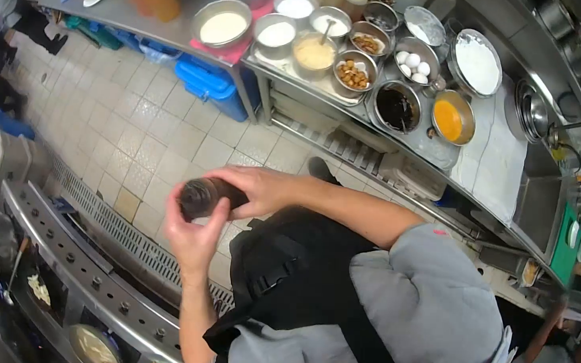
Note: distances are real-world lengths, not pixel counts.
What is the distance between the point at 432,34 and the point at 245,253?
2.905ft

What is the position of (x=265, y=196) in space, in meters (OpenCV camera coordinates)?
(-0.041, 0.025, 0.401)

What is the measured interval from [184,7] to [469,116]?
103.1 cm

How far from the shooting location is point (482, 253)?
1.57 metres

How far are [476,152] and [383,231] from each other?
0.62 m

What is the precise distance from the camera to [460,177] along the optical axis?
0.67 meters

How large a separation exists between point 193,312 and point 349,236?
0.29 metres

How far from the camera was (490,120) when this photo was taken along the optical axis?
688 mm

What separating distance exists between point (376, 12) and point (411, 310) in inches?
33.95

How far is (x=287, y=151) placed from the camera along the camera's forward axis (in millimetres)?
1579

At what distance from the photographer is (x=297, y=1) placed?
0.64 metres

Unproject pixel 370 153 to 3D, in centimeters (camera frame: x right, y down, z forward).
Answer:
(48.7, -16.2, 142.4)

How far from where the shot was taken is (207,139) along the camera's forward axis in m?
1.53

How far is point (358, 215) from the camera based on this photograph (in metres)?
0.38

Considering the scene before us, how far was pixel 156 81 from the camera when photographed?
62.61 inches

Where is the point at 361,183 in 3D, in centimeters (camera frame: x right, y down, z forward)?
(48.6, 2.0, 162.1)

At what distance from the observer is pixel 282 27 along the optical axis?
1.943 ft

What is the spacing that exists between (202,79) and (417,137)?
84.8 centimetres
